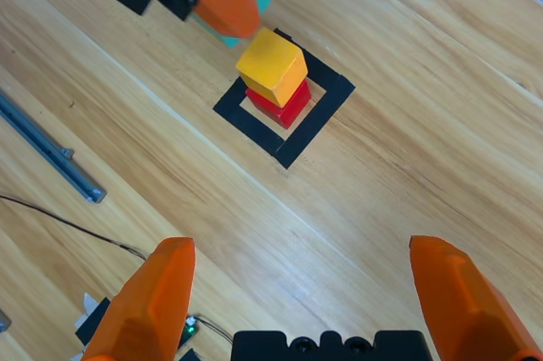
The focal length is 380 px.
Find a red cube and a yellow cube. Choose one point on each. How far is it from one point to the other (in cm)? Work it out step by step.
Red cube: at (284, 116), depth ≈ 34.4 cm
Yellow cube: at (272, 68), depth ≈ 29.0 cm
Gap in the image plane ≈ 2.4 cm
Depth gap = 34.4 − 29.0 = 5.4 cm
Distance = √(gap in the image plane² + depth gap²) = √(2.4² + 5.4²) = 5.9 cm
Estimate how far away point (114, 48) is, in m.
0.406
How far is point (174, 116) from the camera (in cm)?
39.1
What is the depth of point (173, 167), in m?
0.390
